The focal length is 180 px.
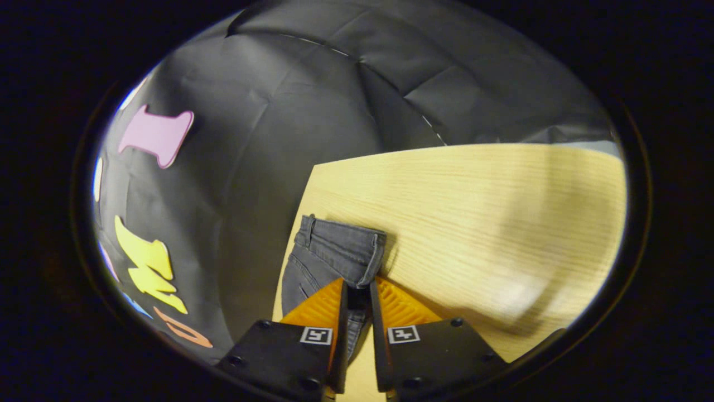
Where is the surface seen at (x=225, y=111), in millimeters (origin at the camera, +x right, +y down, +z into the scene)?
(-328, -262, 290)

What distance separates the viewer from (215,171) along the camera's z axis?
0.31 meters

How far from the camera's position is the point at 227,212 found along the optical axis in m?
0.34

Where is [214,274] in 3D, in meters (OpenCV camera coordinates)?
(-0.377, 0.206, 0.323)

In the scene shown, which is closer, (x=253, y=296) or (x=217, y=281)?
(x=217, y=281)

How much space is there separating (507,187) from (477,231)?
33 millimetres

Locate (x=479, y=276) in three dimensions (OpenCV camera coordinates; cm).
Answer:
(6.5, 4.3, 7.4)

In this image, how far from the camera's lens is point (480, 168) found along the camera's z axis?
90mm

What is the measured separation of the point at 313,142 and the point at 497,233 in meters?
0.45

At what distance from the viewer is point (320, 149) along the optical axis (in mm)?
441

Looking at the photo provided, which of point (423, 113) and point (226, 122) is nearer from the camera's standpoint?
point (226, 122)

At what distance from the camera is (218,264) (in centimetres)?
33.3

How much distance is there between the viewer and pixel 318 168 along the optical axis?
1.344ft

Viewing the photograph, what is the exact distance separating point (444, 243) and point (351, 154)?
1.359 ft

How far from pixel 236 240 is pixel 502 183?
1.613 ft

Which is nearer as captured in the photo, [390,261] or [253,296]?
[390,261]

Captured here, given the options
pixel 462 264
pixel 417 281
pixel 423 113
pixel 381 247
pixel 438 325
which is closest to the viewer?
pixel 438 325

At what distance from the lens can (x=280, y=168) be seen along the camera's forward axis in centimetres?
41.4

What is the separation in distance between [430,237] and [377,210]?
0.07 meters

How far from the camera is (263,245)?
1.350ft

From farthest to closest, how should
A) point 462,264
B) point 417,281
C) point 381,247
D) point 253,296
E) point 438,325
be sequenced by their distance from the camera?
point 253,296 > point 381,247 > point 417,281 > point 462,264 > point 438,325

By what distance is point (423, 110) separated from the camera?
0.53m

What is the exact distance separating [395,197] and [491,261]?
0.324 ft
